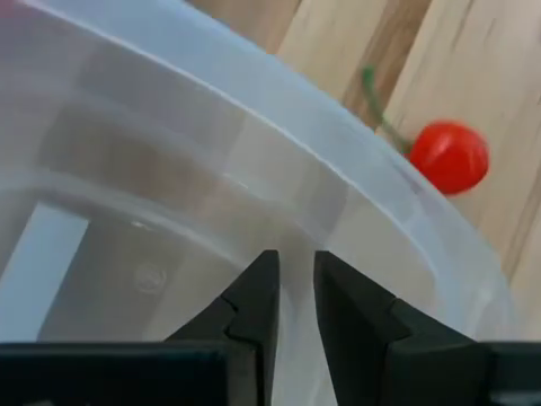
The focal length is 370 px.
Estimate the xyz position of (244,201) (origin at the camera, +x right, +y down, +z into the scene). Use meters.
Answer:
(-0.009, -0.001, 0.122)

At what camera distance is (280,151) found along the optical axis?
4.88 inches

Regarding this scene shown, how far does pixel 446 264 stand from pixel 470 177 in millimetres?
36

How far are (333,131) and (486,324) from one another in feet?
0.362

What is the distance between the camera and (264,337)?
6.2cm

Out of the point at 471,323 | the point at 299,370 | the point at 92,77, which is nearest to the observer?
the point at 92,77

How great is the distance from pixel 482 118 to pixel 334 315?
11.0cm

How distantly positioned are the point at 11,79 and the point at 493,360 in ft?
0.412

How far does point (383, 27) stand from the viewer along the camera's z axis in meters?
0.125

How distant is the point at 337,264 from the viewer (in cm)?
9.5

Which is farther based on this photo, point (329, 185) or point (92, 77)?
point (329, 185)

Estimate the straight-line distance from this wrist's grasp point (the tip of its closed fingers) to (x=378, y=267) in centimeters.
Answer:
4.1

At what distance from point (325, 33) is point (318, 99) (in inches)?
0.81

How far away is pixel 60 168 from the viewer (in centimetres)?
10.7

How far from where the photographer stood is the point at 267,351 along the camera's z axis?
6.7 cm

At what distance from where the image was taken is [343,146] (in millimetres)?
128

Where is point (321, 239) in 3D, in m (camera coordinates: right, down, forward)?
(0.018, 0.013, 0.131)

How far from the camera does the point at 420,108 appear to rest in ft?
0.439

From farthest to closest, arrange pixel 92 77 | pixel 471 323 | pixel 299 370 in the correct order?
pixel 471 323
pixel 299 370
pixel 92 77

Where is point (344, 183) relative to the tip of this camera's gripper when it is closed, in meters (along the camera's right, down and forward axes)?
(0.017, -0.028, 0.021)

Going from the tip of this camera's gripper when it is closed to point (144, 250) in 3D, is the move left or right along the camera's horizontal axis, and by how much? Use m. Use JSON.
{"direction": "left", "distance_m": 0.049}

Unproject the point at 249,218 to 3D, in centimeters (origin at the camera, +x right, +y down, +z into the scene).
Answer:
(-0.7, 0.5, 12.3)

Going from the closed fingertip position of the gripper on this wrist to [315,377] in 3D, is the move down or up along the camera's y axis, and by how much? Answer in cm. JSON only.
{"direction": "down", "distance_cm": 4.2}

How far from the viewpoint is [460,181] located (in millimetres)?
138

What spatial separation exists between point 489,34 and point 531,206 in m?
0.076

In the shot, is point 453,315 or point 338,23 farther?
point 453,315

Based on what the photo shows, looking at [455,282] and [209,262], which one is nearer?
[209,262]
